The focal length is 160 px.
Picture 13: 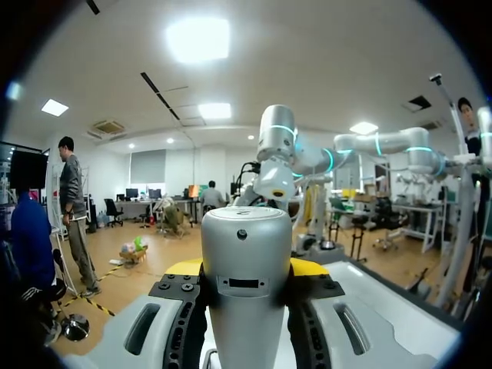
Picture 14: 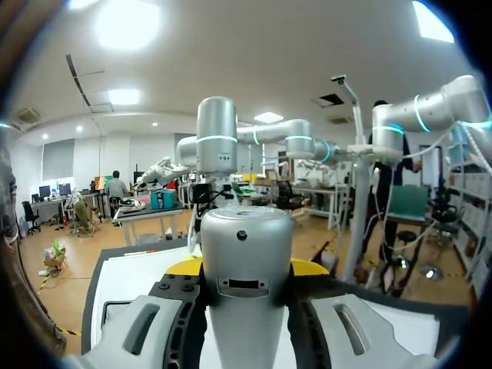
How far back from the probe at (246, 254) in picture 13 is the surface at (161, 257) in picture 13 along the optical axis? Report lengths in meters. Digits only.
2.09

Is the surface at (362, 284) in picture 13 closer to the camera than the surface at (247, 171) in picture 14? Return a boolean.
true

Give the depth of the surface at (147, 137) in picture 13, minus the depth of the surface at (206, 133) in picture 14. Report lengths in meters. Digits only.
3.32

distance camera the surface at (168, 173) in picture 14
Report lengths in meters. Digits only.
1.50

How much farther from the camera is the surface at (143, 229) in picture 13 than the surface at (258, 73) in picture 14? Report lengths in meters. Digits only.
1.60

